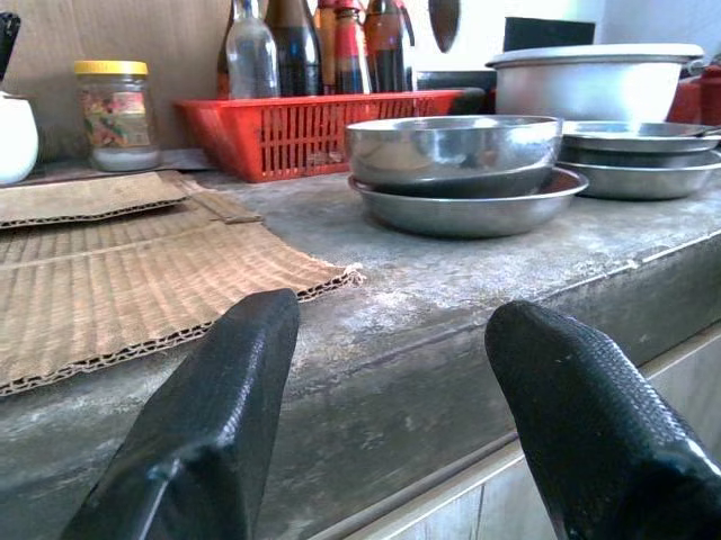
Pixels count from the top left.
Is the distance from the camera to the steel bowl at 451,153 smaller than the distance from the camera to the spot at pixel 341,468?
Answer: no
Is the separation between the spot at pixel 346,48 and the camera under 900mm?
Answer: yes
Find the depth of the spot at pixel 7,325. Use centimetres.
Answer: Approximately 18.0cm.
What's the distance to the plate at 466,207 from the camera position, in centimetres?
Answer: The camera is 26.1cm from the plate at 466,207.
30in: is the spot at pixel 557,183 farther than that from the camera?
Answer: no
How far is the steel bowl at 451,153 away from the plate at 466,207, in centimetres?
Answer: I get 3.2cm.
